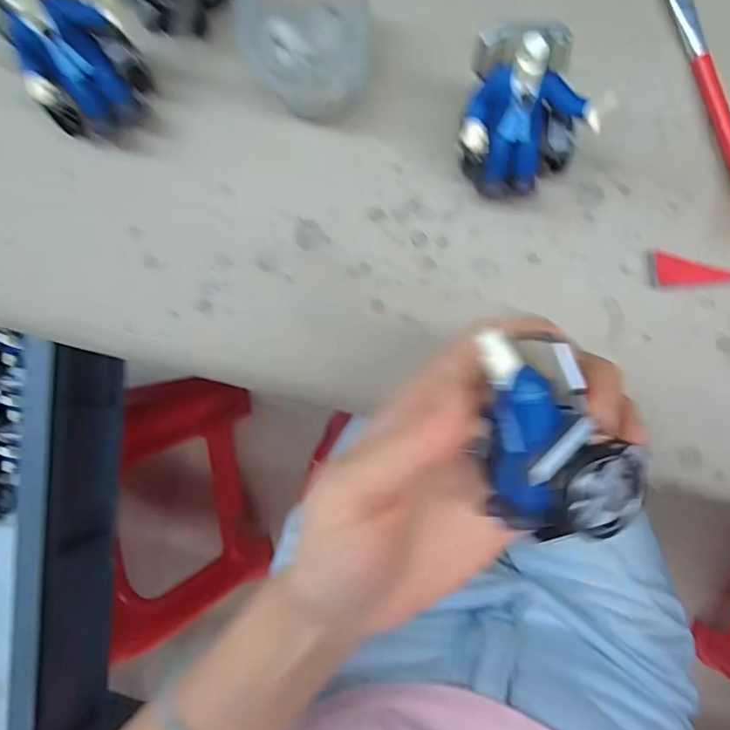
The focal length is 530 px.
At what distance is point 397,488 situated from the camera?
163mm

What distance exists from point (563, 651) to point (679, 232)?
26.7 cm

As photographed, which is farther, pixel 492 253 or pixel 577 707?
pixel 577 707

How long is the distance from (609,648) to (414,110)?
356mm

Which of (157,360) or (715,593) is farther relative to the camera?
(715,593)

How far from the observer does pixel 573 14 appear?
25.5 cm

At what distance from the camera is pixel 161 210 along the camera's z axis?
0.879 feet

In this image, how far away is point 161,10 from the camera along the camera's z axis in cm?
24.4

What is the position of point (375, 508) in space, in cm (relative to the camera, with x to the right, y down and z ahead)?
(0.3, 4.4, 16.2)

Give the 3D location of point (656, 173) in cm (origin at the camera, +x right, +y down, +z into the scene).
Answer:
(13.5, -8.8, 24.6)

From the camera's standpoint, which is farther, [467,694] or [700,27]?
[467,694]

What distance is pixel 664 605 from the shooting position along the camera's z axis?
0.365 meters

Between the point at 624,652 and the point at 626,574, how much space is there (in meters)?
0.053

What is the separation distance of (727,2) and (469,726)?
0.377 m

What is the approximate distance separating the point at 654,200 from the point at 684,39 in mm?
70

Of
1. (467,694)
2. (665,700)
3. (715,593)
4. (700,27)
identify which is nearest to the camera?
(700,27)

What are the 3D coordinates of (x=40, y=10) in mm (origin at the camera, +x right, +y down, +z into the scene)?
(-126, -138, 222)

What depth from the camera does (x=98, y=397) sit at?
0.468 m

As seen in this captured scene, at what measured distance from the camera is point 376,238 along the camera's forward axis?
0.258m

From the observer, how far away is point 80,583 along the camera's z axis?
44.2 cm

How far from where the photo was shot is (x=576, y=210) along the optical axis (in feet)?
0.814

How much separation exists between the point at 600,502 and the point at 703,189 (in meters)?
0.176

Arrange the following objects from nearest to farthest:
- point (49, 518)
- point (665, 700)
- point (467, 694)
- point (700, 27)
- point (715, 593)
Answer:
point (700, 27)
point (467, 694)
point (665, 700)
point (49, 518)
point (715, 593)
